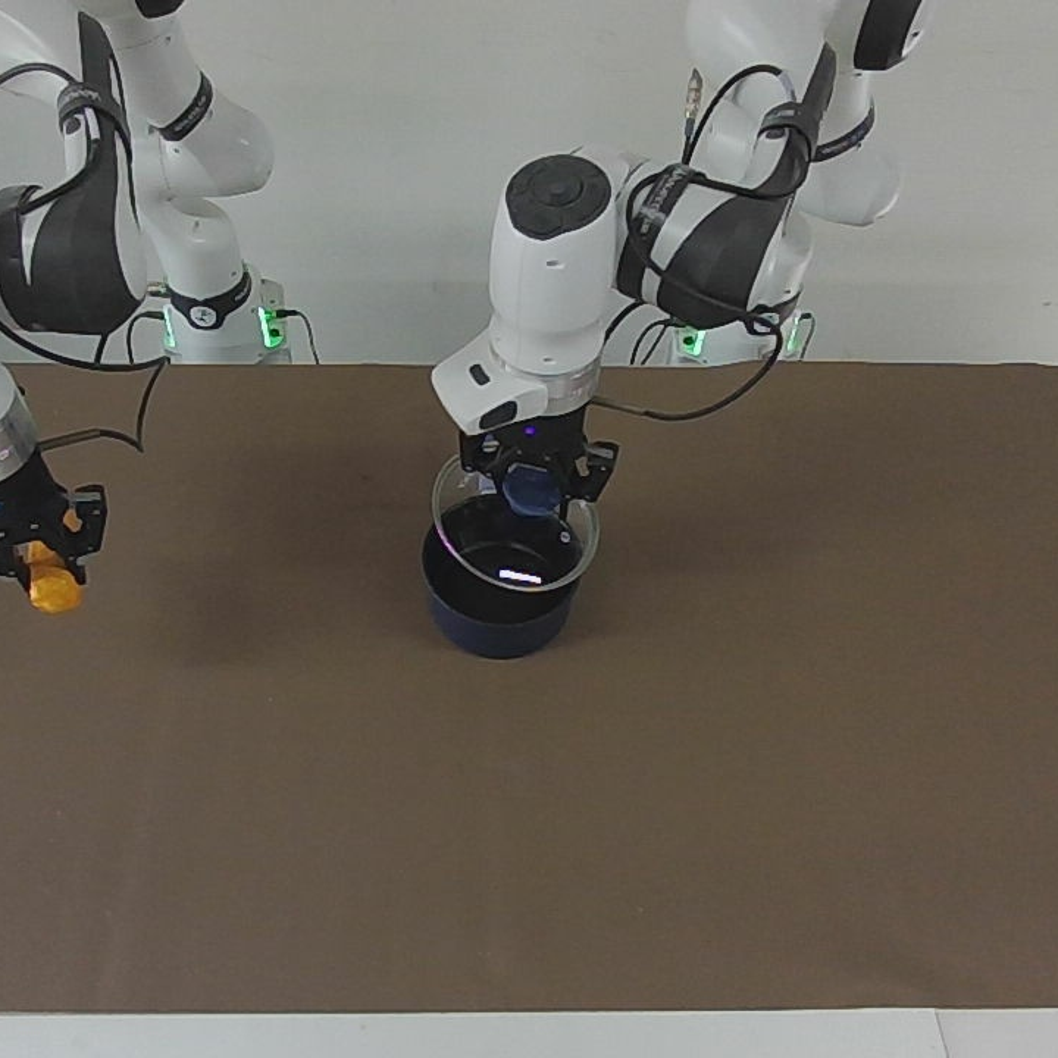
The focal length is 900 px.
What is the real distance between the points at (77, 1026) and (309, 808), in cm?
25.9
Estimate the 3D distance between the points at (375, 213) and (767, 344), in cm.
83.1
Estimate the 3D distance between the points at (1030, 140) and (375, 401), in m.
1.39
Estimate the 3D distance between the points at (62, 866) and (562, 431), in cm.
61.2
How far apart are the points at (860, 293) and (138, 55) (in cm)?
156.1
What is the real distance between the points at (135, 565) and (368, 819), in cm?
41.2
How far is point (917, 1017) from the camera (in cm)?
77.5
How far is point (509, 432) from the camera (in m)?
0.75
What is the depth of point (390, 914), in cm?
82.1
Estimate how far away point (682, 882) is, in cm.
84.1
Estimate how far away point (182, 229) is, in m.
1.20
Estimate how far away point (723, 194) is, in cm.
62.1
